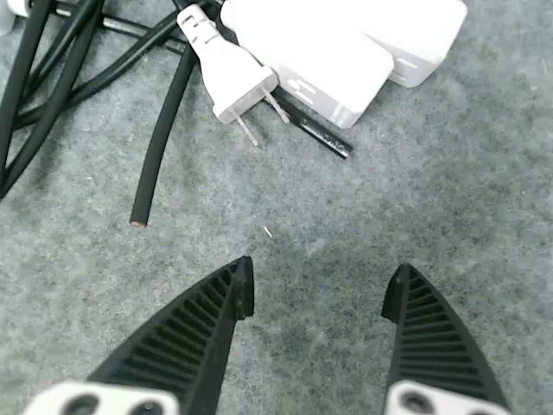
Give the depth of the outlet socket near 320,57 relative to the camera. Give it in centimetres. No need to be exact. About 12 centimetres.
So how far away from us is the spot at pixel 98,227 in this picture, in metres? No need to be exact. About 0.14 metres.
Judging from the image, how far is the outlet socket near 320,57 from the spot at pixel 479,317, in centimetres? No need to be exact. About 10 centimetres.
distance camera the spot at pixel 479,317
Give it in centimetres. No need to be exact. About 14 centimetres.
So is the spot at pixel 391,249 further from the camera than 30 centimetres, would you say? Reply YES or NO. NO.
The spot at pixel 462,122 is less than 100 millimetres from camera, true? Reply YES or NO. NO.
